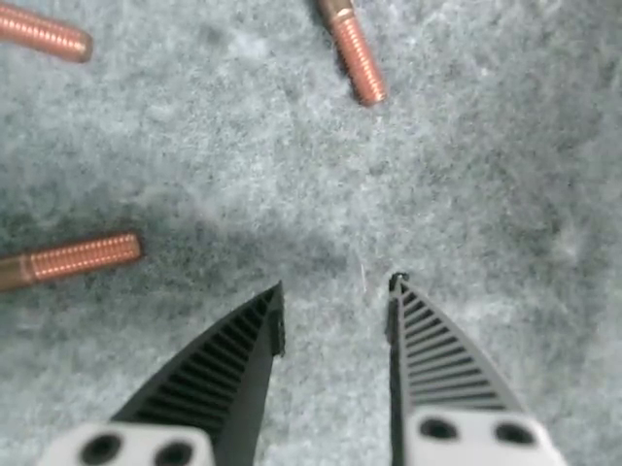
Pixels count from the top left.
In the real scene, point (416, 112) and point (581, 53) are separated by 7 cm, point to point.
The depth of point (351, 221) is 15 cm.
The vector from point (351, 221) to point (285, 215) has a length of 2 cm.
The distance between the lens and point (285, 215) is 14 cm.
